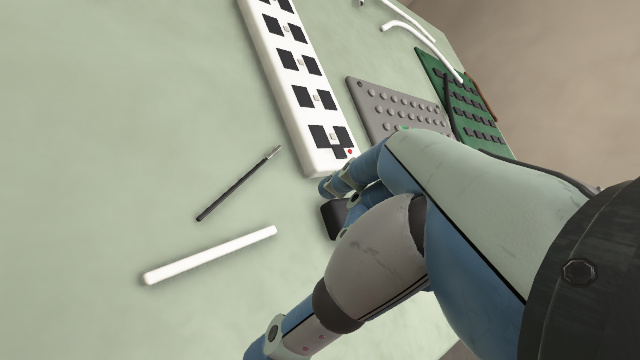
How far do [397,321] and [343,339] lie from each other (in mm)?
119

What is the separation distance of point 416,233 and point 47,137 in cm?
36.3

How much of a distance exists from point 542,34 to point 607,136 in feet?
3.309

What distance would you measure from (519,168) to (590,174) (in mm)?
3137

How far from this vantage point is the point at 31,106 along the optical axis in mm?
292

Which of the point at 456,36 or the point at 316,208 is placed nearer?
the point at 316,208

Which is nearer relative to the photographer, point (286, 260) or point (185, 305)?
point (185, 305)

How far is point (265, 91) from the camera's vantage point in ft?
1.690

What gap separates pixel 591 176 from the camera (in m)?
2.379

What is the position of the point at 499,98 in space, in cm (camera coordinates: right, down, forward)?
(170.8, -77.5, 283.6)

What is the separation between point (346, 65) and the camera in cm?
74.8

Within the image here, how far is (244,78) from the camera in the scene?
0.497m

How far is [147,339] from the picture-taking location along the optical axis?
0.881 feet

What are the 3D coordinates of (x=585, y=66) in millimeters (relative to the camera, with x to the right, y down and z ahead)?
(2125, -908, 2386)

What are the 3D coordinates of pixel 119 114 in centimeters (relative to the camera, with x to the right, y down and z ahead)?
(-23.0, -7.5, 34.2)

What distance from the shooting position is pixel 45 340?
0.230m

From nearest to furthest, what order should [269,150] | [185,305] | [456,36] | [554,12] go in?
1. [185,305]
2. [269,150]
3. [554,12]
4. [456,36]

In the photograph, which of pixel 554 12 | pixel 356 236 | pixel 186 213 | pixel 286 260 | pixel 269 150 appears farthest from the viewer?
pixel 554 12

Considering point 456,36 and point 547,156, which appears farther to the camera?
point 456,36

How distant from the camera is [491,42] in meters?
2.872

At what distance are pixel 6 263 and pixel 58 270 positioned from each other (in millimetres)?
33

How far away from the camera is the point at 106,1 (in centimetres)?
39.7

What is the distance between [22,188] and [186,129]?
0.557 feet
